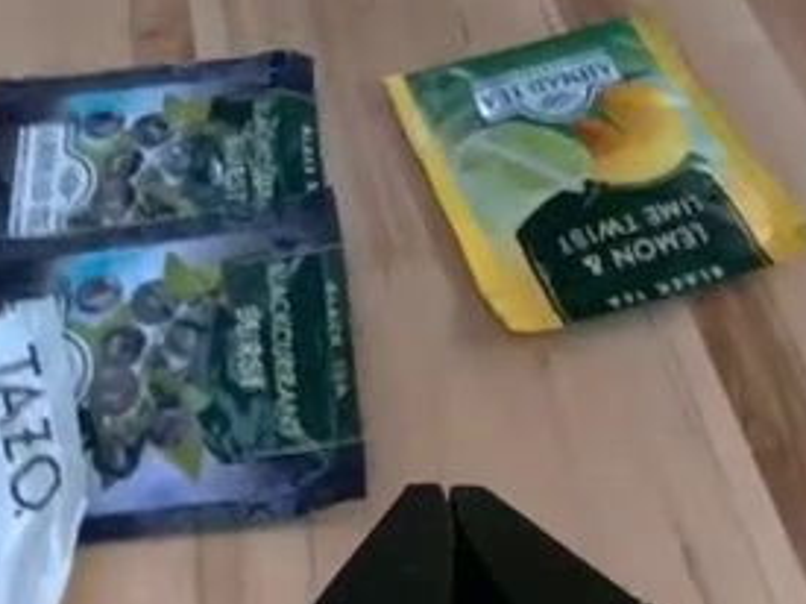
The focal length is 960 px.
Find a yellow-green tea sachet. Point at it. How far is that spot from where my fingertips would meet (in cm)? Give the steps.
Where the fingertips would meet: at (461, 523), depth ≈ 10.9 cm
Yellow-green tea sachet: at (608, 197), depth ≈ 19.2 cm
Ahead = object depth − fingertip depth = 19.2 − 10.9 = 8.3 cm
Right of the fingertips ≈ 3.8 cm
Down from the fingertips ≈ -5.1 cm
Straight-line distance = √(ahead² + right² + down²) = √(8.3² + 3.8² + (-5.1)²) = 10.5 cm
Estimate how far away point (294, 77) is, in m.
0.214
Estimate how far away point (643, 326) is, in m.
0.180
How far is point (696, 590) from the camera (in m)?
0.154
